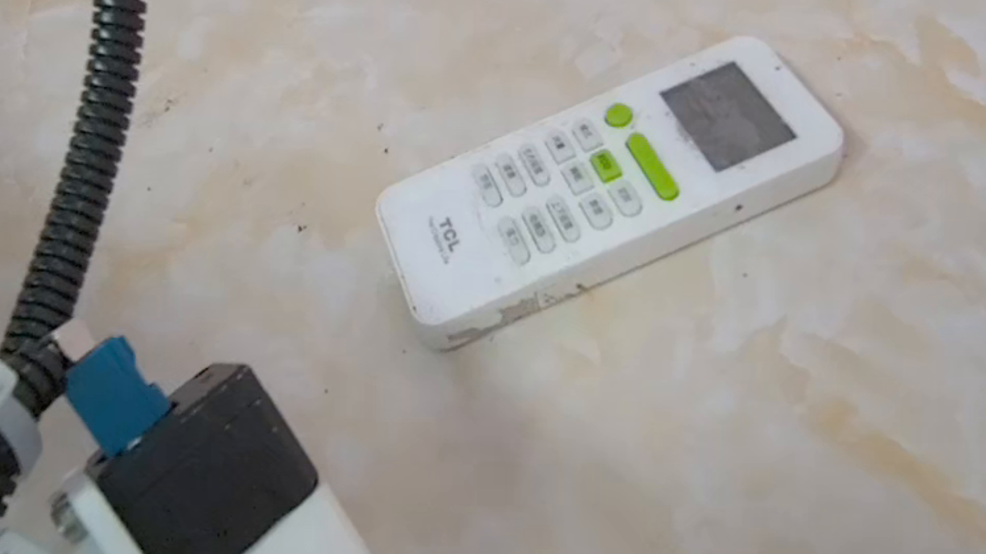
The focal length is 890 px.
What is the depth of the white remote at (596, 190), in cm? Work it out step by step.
Real size ~ 13.9 cm
Edges: (398, 277), (812, 96)
Apparent size = sqrt((812 - 398)**2 + (277 - 96)**2) = 452 px
Depth = focal length * real size / apparent size = 890 * 13.9 / 452 = 27.4 cm
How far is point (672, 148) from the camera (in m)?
0.277
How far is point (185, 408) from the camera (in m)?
0.147
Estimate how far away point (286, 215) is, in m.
0.318
